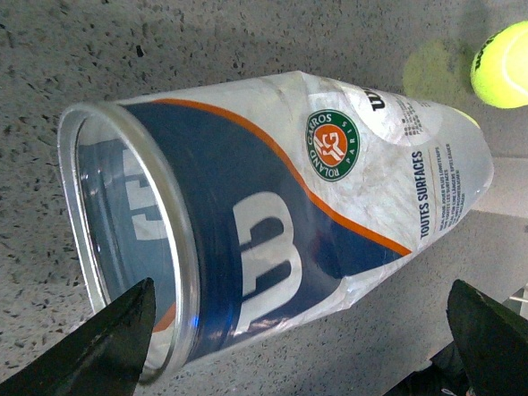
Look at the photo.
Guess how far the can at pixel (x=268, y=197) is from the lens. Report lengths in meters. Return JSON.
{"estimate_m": 0.103}
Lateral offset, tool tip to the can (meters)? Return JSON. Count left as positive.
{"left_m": 0.008}
